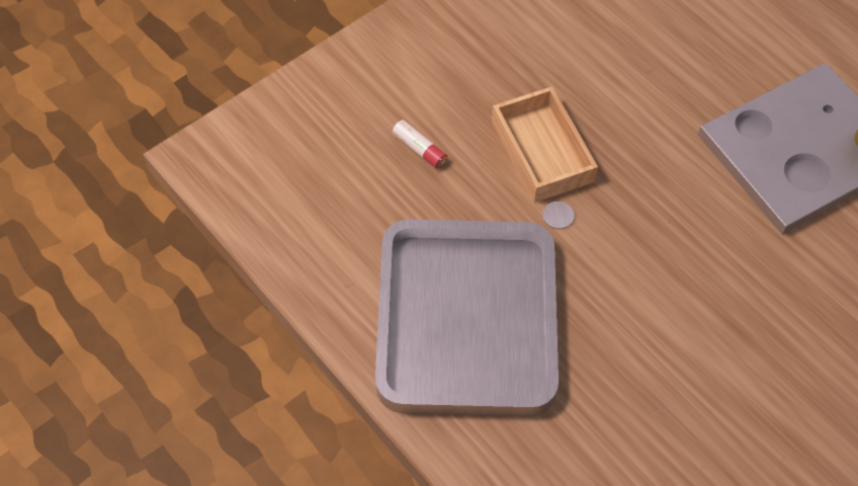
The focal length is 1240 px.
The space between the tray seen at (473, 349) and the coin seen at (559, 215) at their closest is 0.013 meters.
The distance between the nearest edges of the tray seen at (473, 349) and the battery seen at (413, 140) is 0.056 meters.
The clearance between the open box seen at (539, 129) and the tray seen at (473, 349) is 0.030 meters.
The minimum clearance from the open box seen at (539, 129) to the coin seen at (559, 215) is 0.006 meters.
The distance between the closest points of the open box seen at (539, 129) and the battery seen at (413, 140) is 0.049 meters.
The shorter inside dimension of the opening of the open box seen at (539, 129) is 0.047 meters.
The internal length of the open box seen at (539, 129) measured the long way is 0.079 meters.
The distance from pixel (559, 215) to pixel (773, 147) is 0.186 meters.
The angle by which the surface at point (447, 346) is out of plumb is 90 deg.
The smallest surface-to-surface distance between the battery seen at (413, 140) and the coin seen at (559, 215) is 0.089 meters.
